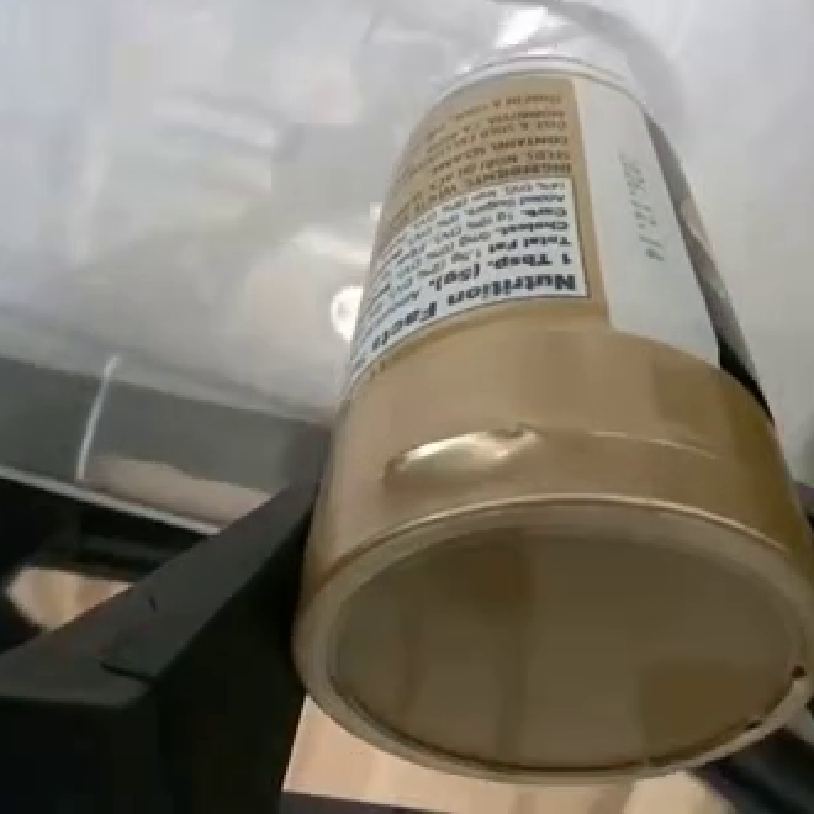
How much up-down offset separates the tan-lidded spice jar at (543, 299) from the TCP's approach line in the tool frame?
Shift 0.032 m up to line up.
